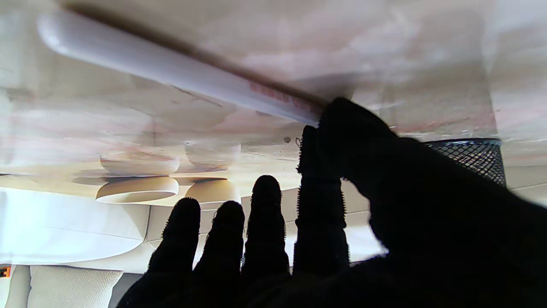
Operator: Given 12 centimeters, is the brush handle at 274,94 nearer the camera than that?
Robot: Yes
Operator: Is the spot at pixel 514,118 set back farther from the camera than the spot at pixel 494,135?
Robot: No
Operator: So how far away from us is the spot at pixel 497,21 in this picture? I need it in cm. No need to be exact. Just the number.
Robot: 5
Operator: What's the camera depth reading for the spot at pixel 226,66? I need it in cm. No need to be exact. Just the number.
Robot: 7
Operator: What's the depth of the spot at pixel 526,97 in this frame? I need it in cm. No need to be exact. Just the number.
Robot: 9
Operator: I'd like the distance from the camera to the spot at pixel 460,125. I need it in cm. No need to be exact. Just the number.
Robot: 13
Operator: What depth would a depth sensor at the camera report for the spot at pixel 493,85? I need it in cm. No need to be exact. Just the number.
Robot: 8
